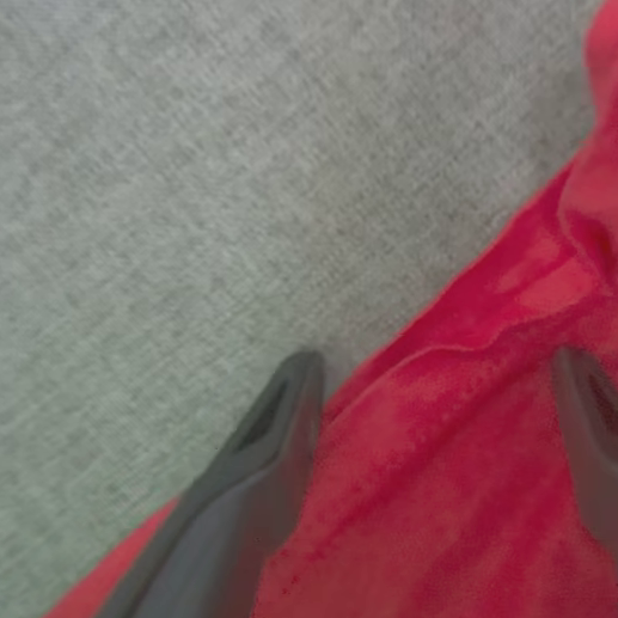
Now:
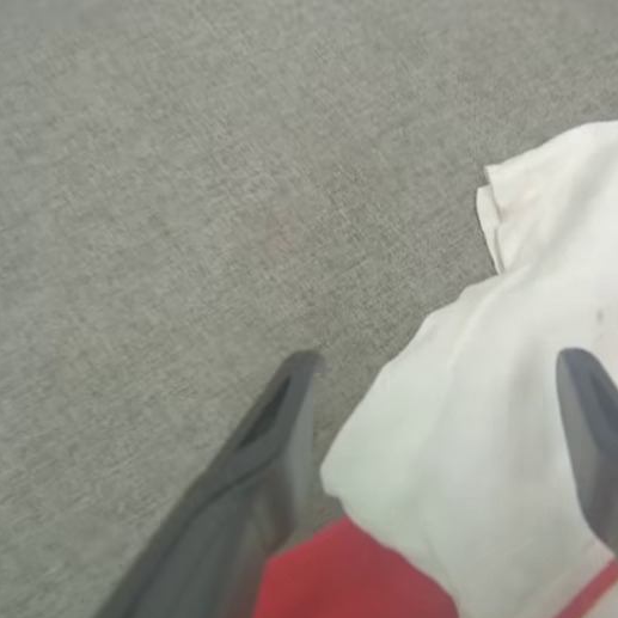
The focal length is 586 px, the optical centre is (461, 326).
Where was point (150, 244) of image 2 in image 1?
[260, 70]
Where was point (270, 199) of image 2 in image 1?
out of view
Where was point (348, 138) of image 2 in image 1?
out of view
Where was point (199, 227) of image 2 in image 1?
[337, 31]
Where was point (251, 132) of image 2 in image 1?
out of view
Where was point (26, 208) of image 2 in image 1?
[45, 21]
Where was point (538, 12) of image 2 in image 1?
out of view
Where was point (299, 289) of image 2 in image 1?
[523, 139]
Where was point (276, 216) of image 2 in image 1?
out of view
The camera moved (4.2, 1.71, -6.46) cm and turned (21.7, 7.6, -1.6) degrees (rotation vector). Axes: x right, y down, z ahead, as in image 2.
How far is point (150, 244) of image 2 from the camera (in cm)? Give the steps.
Same point in image 1: (260, 70)
Lens distortion: small
With the camera's turn undone = (260, 70) rotated by (-21.7, -7.6, 1.6) degrees = (194, 294)
Disparity in y = 294 − 244 = 50 px
Pixels from centre = 294 − 326 = -32 px
Depth = (focal length × move down − pixels from centre × move ahead) ÷ disparity = (586 × 1.71 − (-32) × (-6.46)) ÷ 50 = (1002.06 − 206.72) ÷ 50 = 795.34 ÷ 50 = 15.9 cm
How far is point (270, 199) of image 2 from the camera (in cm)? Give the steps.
Same point in image 1: out of view, so can't triangulate
Depth by eye ≈ 16.9 cm
